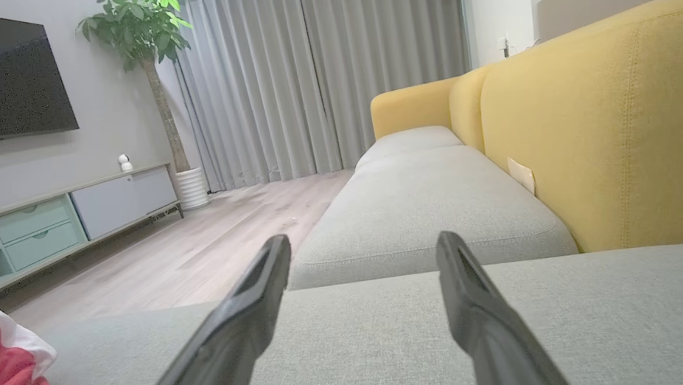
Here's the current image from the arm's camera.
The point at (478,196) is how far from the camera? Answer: The range from the camera to the point at (478,196) is 0.81 metres.
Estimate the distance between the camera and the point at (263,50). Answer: The point at (263,50) sits 3.84 metres from the camera.
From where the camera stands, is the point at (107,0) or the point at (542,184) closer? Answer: In the depth comparison of the point at (107,0) and the point at (542,184), the closer one is the point at (542,184).
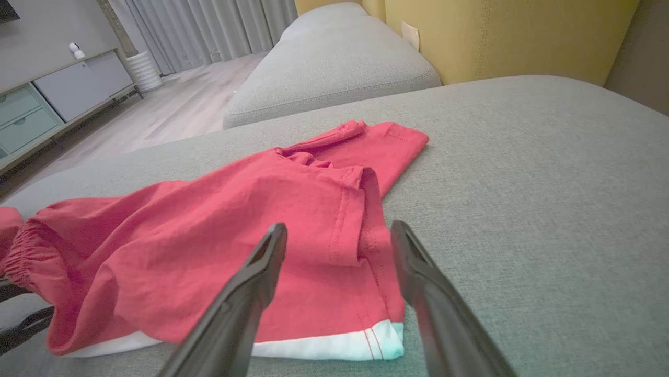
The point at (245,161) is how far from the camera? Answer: The range from the camera to the point at (245,161) is 0.22 metres.
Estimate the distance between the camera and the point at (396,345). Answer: The point at (396,345) sits 0.14 metres from the camera.
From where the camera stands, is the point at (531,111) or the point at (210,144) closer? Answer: In the depth comparison of the point at (531,111) and the point at (210,144), the closer one is the point at (531,111).
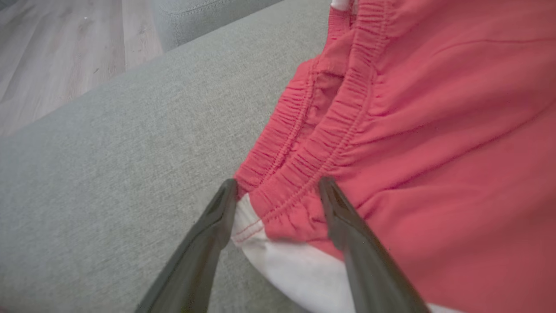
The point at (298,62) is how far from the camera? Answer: The range from the camera to the point at (298,62) is 0.15 metres.
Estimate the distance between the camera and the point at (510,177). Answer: The point at (510,177) sits 0.08 metres from the camera.
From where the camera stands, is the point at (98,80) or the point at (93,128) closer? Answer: In the depth comparison of the point at (98,80) and the point at (93,128), the closer one is the point at (93,128).
